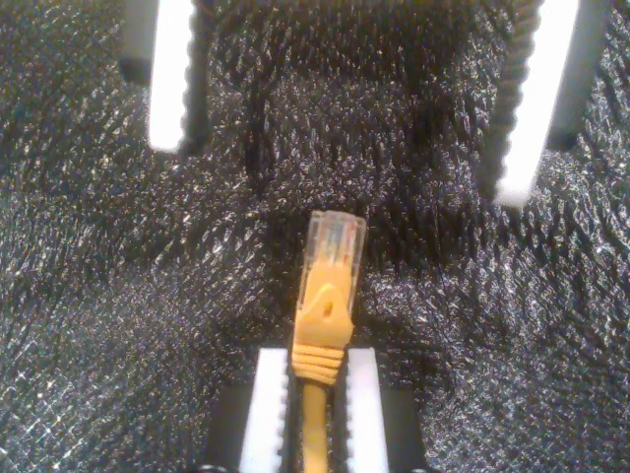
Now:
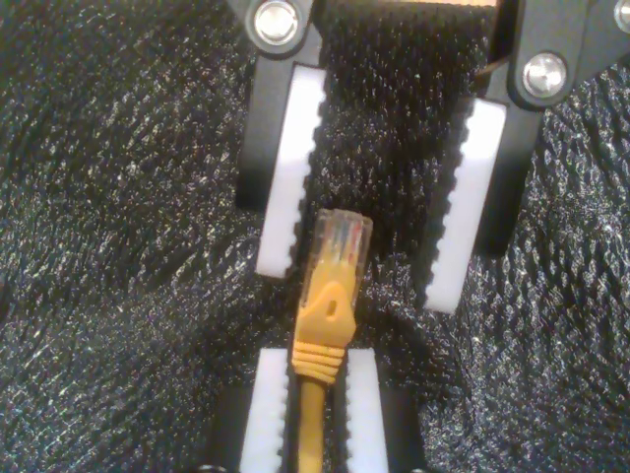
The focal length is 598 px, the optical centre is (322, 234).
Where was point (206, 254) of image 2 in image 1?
[183, 241]
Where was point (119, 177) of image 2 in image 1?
[93, 171]
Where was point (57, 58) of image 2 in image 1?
[25, 59]
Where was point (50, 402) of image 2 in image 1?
[39, 396]
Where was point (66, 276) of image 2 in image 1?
[47, 271]
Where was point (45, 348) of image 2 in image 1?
[31, 343]
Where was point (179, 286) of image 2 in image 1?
[159, 273]
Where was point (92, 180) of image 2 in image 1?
[66, 176]
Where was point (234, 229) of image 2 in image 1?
[209, 214]
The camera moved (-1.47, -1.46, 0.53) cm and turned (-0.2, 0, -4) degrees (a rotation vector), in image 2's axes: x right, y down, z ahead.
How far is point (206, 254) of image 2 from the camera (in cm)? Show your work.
In image 1: (183, 241)
Lens distortion: small
Without the rotation = (183, 241) rotated by (0.2, 0, 4) degrees = (183, 229)
Parallax in y = 229 − 254 = -25 px
Pixels from centre = 229 − 234 = -5 px
Depth = (focal length × move down − pixels from centre × move ahead) ÷ parallax = (598 × (-1.46) − (-5) × 0.53) ÷ (-25) = (-873.08 − (-2.65)) ÷ (-25) = -870.43 ÷ (-25) = 34.8 cm
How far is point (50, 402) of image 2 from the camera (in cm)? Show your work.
In image 1: (39, 396)
Lens distortion: small
Without the rotation = (39, 396) rotated by (0.2, 0, 4) degrees = (29, 374)
Parallax in y = 374 − 402 = -28 px
Pixels from centre = 374 − 234 = 140 px
Depth = (focal length × move down − pixels from centre × move ahead) ÷ parallax = (598 × (-1.46) − 140 × 0.53) ÷ (-28) = (-873.08 − 74.2) ÷ (-28) = -947.28 ÷ (-28) = 33.8 cm
